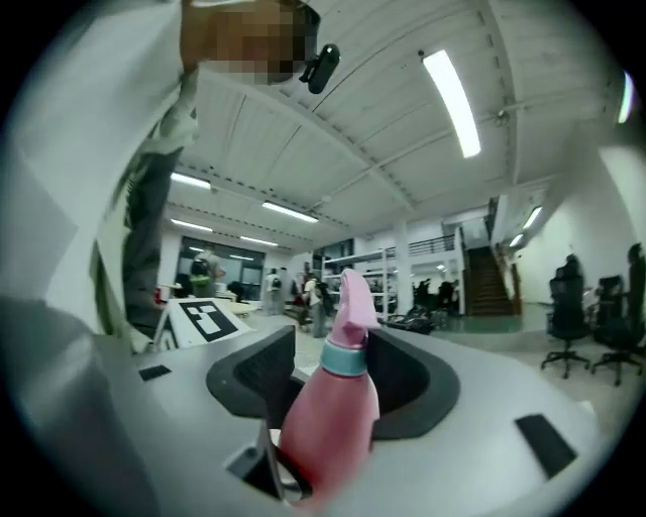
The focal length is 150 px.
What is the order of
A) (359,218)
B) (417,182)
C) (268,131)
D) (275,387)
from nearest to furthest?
(275,387) < (268,131) < (417,182) < (359,218)

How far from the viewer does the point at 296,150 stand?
174.1 cm

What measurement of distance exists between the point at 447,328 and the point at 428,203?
240.1cm

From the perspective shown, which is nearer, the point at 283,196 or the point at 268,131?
the point at 268,131

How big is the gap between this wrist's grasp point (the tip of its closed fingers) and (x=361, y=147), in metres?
2.203

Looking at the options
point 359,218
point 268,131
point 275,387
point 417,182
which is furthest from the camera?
point 359,218

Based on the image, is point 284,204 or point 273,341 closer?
point 273,341

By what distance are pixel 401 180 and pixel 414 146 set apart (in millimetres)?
718

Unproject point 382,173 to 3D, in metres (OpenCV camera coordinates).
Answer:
(0.828, -1.239, 2.053)

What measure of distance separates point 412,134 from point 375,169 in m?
0.673

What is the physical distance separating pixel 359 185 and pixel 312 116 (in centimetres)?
138.6

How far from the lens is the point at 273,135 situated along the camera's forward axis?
1484mm

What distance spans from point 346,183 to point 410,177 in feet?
3.499

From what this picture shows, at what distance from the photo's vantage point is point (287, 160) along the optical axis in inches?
74.36

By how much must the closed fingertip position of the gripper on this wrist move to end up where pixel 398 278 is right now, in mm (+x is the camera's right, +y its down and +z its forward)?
(1385, 377, 2668)

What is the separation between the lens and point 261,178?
7.211ft

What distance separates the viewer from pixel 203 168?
1760mm

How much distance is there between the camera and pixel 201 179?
190.3 cm

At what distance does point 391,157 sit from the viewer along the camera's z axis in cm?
180.1

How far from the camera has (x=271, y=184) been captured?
2.362 m

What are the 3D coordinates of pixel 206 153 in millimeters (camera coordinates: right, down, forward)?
(-1645, -1396, 1535)

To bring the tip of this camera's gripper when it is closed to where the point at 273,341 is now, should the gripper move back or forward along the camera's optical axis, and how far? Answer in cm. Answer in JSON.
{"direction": "back", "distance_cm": 3.8}

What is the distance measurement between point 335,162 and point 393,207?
170.2cm

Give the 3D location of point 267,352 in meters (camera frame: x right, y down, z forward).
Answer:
(-0.028, 0.046, 0.063)

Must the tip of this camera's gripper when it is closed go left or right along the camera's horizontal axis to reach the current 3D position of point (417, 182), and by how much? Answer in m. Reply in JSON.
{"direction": "right", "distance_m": 1.575}

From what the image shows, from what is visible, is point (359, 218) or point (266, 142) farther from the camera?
point (359, 218)

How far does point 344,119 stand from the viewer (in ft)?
4.347
